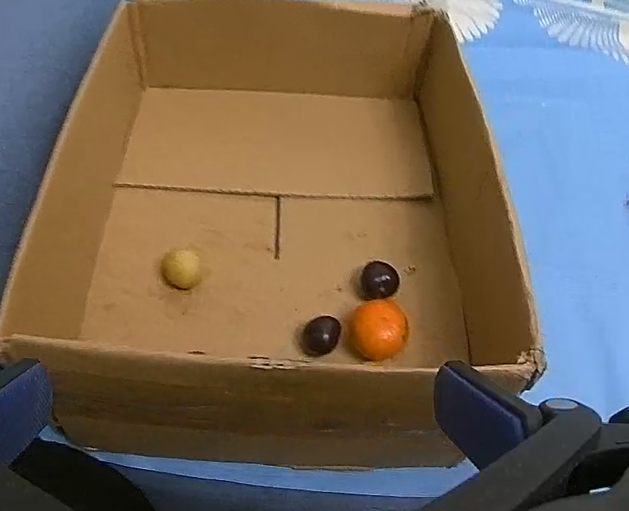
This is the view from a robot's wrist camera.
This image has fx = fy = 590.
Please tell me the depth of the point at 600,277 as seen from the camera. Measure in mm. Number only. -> 469
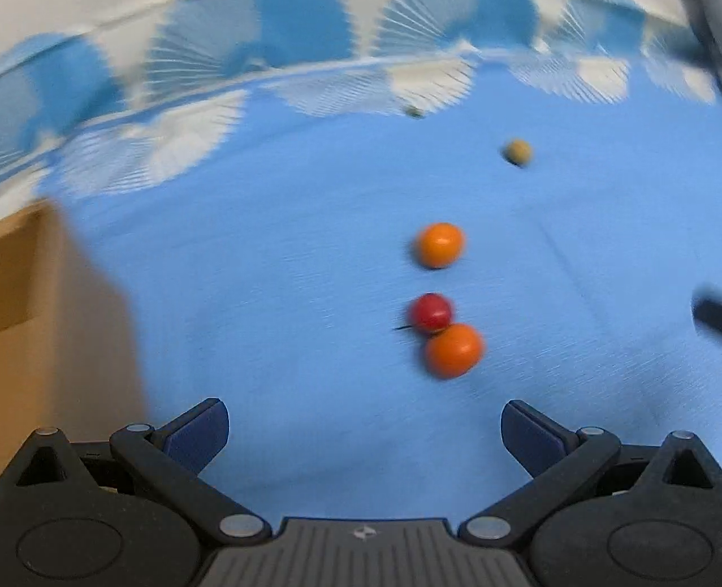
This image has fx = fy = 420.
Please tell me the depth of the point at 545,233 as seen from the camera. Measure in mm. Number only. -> 348
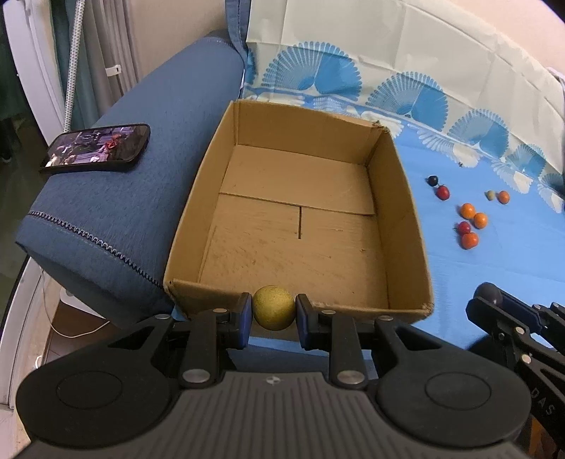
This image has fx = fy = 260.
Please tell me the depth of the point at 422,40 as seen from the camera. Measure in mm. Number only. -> 474
